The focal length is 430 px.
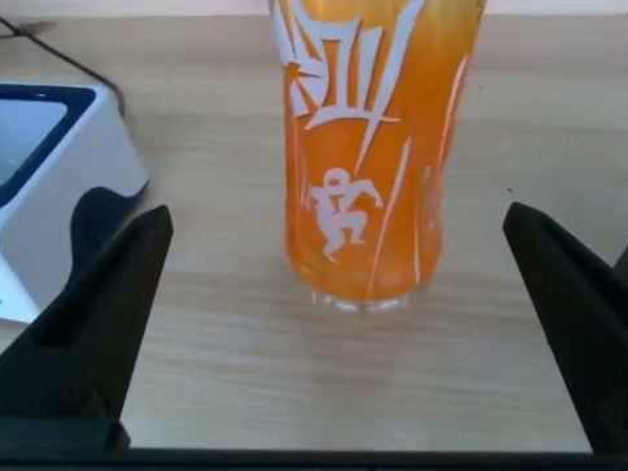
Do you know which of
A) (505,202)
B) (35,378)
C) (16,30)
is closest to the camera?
(35,378)

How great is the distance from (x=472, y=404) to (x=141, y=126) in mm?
289

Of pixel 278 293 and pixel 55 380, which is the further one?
pixel 278 293

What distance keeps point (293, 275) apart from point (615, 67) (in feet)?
1.073

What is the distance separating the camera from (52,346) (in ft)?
0.248

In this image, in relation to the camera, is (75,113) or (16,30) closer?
(75,113)

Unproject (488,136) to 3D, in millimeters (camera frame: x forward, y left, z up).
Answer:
(288, -118, 67)

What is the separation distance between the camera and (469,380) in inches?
6.72

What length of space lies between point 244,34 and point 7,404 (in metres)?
0.433

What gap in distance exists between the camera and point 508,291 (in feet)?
0.661

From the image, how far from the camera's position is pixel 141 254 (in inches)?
3.88

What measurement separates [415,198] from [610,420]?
0.087 m

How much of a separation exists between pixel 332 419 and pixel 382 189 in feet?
0.296

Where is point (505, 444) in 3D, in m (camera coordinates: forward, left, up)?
(0.154, -0.070, -0.076)

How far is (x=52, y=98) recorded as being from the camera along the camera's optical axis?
0.720ft

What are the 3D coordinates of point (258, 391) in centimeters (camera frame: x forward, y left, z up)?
(17.1, 2.3, -6.4)

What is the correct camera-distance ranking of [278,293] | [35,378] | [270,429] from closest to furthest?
[35,378]
[270,429]
[278,293]

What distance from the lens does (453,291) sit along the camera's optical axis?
0.665 feet

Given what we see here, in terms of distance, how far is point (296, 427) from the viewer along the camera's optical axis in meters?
0.161

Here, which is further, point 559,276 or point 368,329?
point 368,329

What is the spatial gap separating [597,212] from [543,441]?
0.144m

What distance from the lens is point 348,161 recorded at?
5.28 inches

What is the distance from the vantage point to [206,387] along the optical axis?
17.3 centimetres
